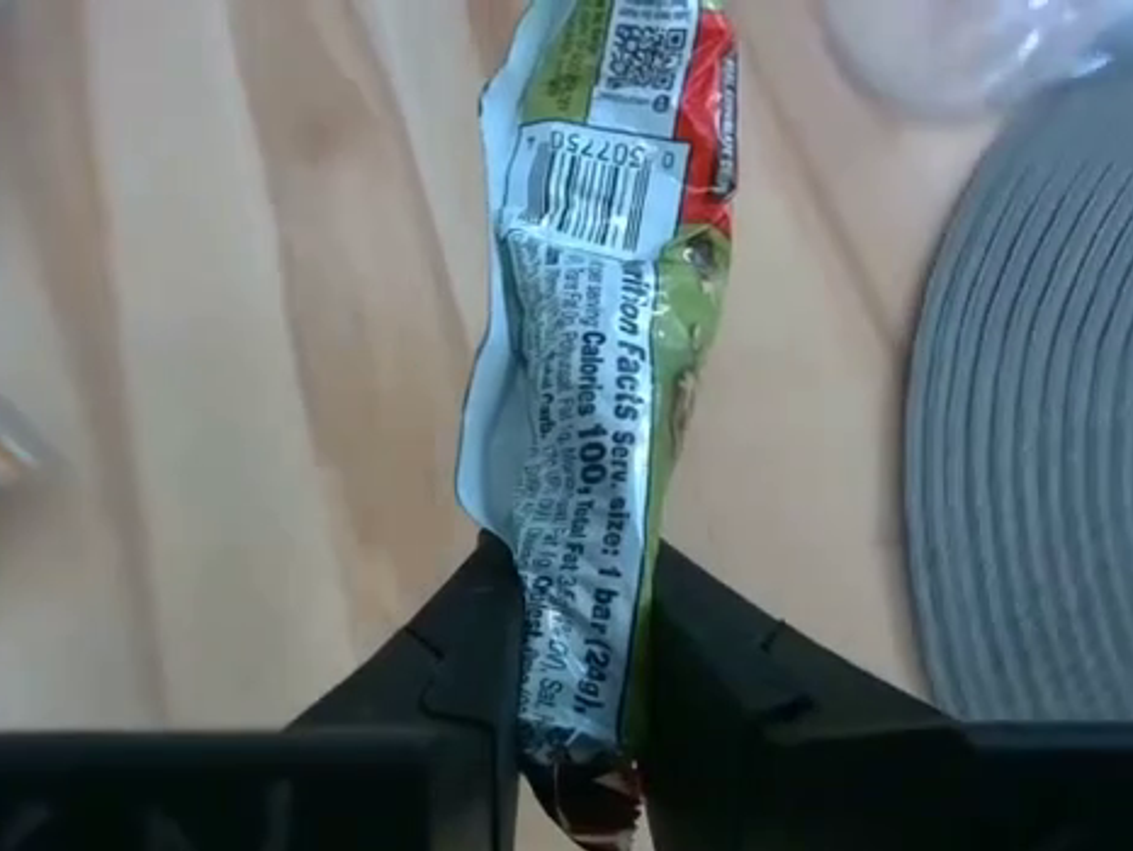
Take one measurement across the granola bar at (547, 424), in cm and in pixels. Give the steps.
Real size ≈ 2.8 cm
Edges: (463, 419), (681, 432)
Size in the image = √((681 - 463)² + (432 - 419)²) = 218 px
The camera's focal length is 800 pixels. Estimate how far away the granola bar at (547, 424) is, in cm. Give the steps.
Distance = focal length × real size / size in the image = 800 × 2.8 / 218 = 10.3 cm
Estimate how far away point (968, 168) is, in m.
0.207
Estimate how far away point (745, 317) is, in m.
0.199
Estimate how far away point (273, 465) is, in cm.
19.6
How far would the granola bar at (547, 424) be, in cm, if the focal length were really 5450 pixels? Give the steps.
Distance = focal length × real size / size in the image = 5450 × 2.8 / 218 = 70.0 cm
